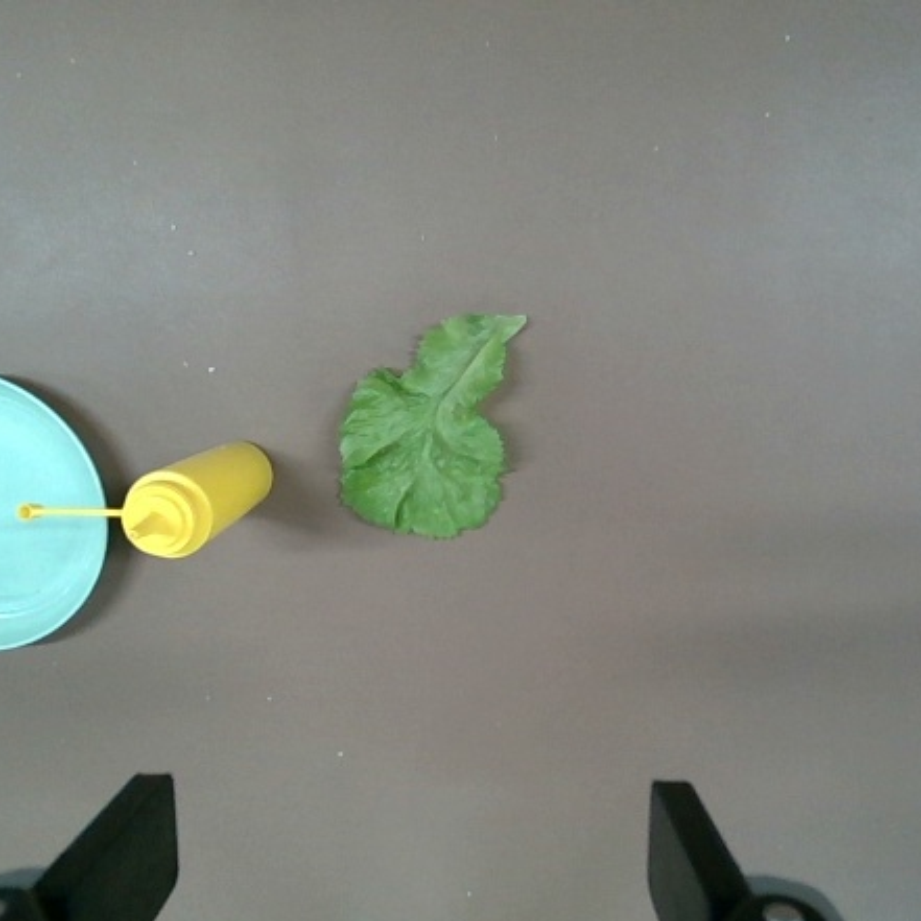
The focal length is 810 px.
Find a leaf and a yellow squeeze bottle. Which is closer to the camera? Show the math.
Leaf: at (422, 458), depth: about 55.0 cm
Yellow squeeze bottle: at (182, 502), depth: about 42.0 cm
Depths: 42.0 < 55.0
Closer to the camera: yellow squeeze bottle
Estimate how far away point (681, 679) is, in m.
0.586
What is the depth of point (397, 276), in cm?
53.7
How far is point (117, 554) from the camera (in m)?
0.579
